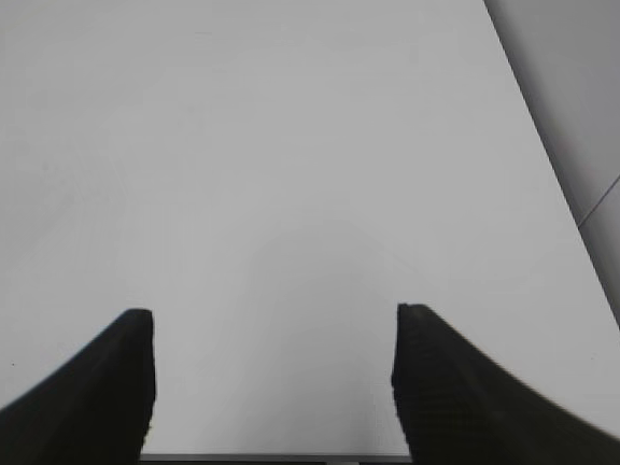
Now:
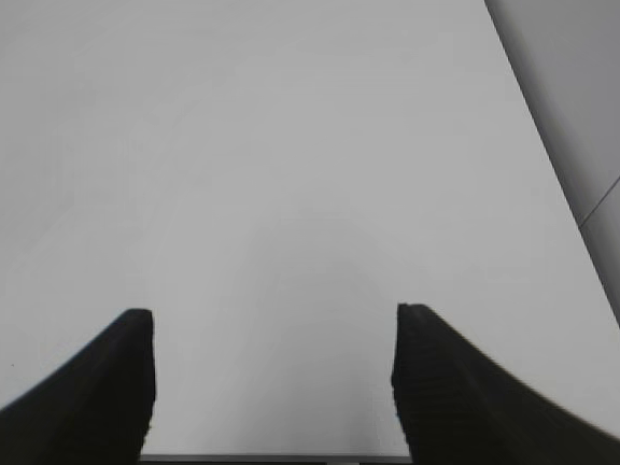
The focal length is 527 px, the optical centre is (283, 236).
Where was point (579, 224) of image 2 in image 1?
[579, 224]
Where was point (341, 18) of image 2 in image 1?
[341, 19]
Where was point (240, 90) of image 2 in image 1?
[240, 91]
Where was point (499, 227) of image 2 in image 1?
[499, 228]
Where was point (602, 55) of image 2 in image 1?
[601, 56]
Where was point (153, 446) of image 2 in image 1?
[154, 445]
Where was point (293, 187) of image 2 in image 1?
[293, 188]
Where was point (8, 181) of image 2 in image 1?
[9, 182]
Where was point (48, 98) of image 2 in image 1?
[49, 99]
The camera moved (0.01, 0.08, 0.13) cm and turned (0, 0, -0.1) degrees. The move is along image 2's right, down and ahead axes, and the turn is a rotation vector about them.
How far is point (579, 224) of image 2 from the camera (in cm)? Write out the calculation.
In image 1: (579, 224)
Lens distortion: small
Without the rotation = (579, 224) rotated by (0, 0, 0.1) degrees = (579, 225)
Shift in y = 225 - 224 = 1 px, too small to triangulate
Depth by eye ≈ 49.8 cm
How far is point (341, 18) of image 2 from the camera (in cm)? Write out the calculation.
In image 1: (341, 19)
Lens distortion: small
Without the rotation = (341, 19) rotated by (0, 0, 0.1) degrees = (341, 19)
Shift in y = 19 - 18 = 1 px, too small to triangulate
Depth by eye ≈ 61.3 cm
